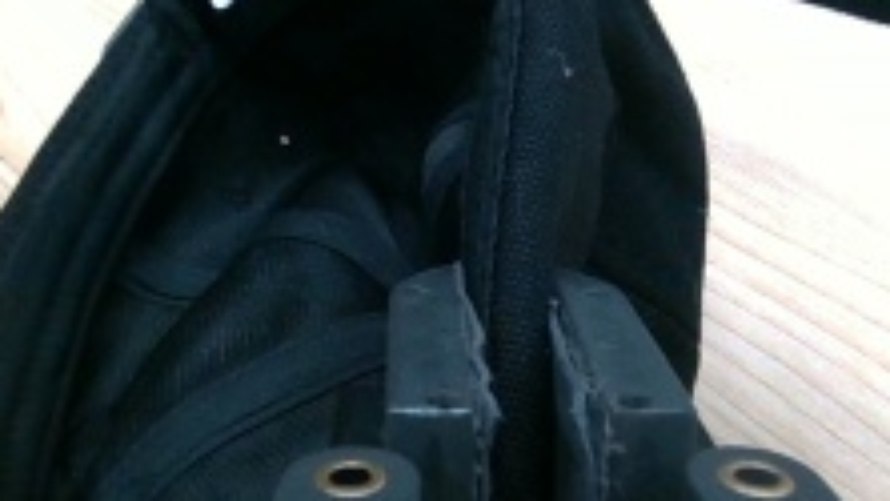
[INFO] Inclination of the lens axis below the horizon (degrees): 45°
